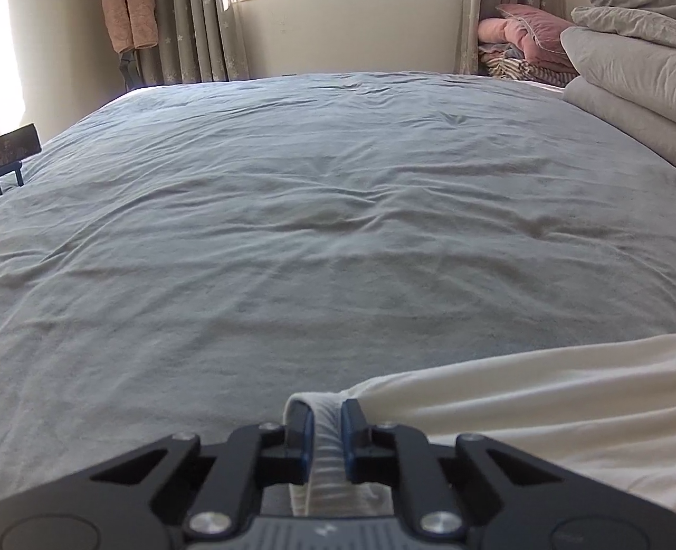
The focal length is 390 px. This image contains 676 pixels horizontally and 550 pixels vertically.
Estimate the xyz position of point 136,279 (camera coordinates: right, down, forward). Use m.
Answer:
(-0.146, 0.001, 0.260)

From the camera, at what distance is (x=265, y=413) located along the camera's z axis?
16.8cm

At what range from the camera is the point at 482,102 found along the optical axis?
74.9 cm

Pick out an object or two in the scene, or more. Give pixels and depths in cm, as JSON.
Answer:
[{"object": "stand", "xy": [8, 169], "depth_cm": 57.0}, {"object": "white garment", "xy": [568, 418], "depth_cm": 14.7}, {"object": "grey bed sheet", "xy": [278, 233], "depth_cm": 30.1}]

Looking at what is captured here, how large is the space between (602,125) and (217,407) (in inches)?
36.30

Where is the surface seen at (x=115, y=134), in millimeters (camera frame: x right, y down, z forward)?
(-492, -327, 746)

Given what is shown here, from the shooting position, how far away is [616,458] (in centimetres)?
12.8

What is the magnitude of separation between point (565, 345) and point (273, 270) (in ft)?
0.62

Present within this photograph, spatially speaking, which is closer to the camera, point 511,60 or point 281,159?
point 281,159

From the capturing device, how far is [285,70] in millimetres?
2131

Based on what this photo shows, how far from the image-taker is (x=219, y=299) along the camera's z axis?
0.24 meters

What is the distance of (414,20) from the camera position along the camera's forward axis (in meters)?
1.90

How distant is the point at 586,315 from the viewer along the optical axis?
212 mm

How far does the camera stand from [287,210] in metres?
0.34

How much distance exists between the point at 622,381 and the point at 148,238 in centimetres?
35.1

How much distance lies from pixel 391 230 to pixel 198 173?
0.841 feet

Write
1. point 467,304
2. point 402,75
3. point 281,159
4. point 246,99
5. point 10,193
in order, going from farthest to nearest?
point 402,75 > point 246,99 > point 10,193 > point 281,159 > point 467,304
